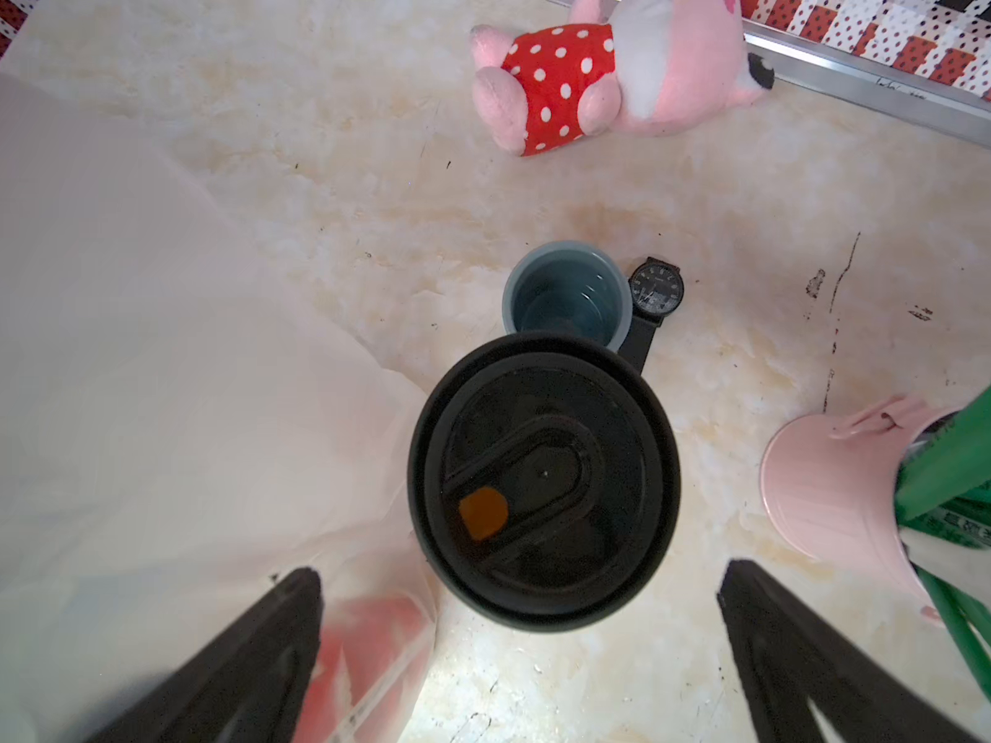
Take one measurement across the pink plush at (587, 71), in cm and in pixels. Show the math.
True size ~ 17.8 cm
Edge pixels: (473, 89), (745, 48)
Apparent size = sqrt((745 - 473)**2 + (89 - 48)**2) = 275 px
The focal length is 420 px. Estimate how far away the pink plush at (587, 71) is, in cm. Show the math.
Distance = focal length * true size / apparent size = 420 * 17.8 / 275 = 27.2 cm
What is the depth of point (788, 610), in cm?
7.7
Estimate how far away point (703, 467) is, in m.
0.297
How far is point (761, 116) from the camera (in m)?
0.336
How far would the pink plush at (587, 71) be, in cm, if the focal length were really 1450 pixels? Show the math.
Distance = focal length * true size / apparent size = 1450 * 17.8 / 275 = 93.9 cm
